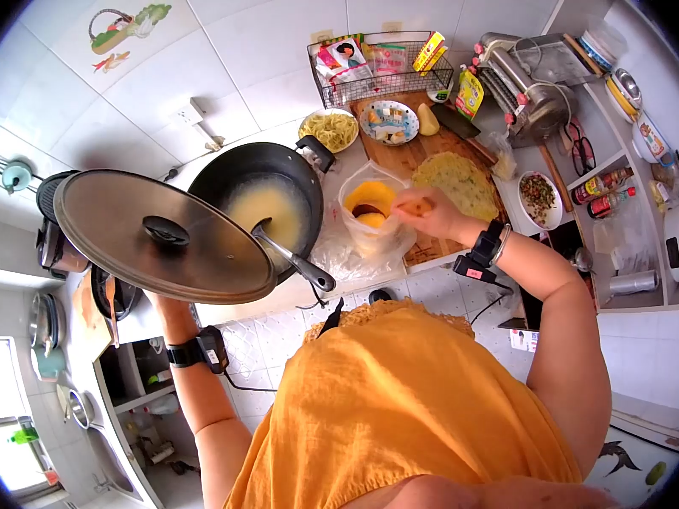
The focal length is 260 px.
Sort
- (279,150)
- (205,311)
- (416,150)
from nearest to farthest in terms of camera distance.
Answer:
(279,150) → (205,311) → (416,150)

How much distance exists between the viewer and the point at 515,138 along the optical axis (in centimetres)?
63.4

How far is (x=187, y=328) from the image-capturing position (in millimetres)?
322

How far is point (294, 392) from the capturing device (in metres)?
0.260

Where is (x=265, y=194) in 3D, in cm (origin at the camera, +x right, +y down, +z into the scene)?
(-18.6, -15.2, 62.9)

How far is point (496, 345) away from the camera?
1222mm

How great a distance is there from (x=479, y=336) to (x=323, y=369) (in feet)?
4.438

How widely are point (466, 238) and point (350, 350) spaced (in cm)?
23.7

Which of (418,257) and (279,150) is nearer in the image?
(279,150)

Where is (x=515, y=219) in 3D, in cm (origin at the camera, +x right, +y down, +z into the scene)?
(55.7, -11.5, 68.4)

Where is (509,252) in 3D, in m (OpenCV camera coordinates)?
(0.243, -0.004, 0.316)

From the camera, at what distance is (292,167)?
1.891ft

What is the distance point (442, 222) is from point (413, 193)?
2.42 inches

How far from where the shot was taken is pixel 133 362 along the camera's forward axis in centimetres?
105.8

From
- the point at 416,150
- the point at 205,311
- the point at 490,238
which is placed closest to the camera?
the point at 490,238

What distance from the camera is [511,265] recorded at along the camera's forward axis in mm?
313

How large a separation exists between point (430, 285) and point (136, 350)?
5.658 ft

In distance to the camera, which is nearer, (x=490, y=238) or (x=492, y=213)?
(x=490, y=238)

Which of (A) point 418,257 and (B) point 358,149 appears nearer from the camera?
(A) point 418,257

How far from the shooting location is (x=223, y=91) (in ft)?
1.867

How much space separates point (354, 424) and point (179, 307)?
0.915 feet

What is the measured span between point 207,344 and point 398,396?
0.255 m

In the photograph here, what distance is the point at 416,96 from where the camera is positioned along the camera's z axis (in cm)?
75.4
